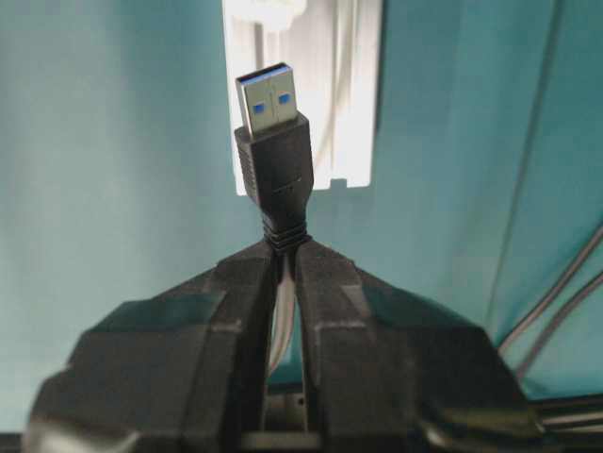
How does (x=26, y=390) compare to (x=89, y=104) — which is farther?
(x=26, y=390)

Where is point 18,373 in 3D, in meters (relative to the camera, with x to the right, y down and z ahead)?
(-0.155, 0.077, 0.341)

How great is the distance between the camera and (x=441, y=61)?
279mm

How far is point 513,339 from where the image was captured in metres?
0.381

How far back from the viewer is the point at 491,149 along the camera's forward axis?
0.307 meters

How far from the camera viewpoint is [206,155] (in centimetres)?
28.5

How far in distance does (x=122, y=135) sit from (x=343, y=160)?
0.100 m

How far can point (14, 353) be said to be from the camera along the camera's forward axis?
0.333m

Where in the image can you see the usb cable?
(275, 160)

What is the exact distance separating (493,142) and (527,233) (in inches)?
2.53

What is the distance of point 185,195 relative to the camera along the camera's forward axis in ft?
0.967

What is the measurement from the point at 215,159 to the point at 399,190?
95mm

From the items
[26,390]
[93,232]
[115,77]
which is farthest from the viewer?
[26,390]

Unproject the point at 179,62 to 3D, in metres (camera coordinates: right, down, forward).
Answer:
(-0.050, -0.073, 0.260)

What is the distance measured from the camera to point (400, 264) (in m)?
0.337

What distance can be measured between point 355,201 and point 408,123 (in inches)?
1.85

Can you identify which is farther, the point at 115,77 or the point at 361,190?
the point at 361,190

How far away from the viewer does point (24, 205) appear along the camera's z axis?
0.286 m
